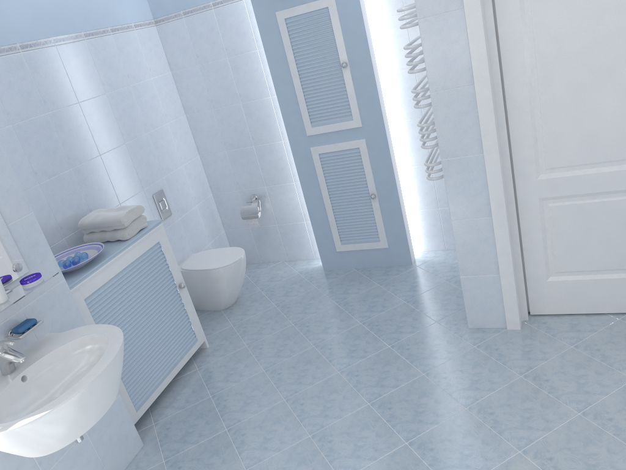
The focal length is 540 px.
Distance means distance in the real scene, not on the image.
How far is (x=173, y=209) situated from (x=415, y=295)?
1857 mm

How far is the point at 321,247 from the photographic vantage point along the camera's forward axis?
4.11 metres

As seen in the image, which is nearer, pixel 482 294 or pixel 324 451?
pixel 324 451

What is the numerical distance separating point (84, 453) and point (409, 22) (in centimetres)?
265

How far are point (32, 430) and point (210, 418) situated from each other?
1218 millimetres

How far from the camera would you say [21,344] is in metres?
2.24

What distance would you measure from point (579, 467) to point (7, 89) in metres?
3.19

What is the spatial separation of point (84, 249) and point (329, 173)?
1.69 meters

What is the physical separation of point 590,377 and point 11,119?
10.3 ft

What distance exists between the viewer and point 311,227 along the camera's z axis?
4.30 meters

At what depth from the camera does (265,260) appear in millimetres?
4602

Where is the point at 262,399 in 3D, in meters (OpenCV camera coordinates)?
(-0.27, 0.89, 2.93)

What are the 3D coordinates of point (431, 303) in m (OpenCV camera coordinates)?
(0.74, 0.43, 3.38)

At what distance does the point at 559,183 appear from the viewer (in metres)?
2.66

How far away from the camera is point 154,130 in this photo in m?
3.89

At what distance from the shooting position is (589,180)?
8.54ft

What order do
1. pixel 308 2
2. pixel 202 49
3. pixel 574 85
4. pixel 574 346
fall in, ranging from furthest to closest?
pixel 202 49 > pixel 308 2 > pixel 574 346 > pixel 574 85

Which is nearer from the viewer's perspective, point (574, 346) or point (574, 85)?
point (574, 85)

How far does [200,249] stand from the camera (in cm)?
427

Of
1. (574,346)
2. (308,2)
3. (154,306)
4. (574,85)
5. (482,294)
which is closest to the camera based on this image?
(574,85)

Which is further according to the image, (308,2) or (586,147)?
(308,2)

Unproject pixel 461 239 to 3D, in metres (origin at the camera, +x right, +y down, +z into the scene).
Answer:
(0.78, 0.02, 2.84)

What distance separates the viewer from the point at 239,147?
4.20m
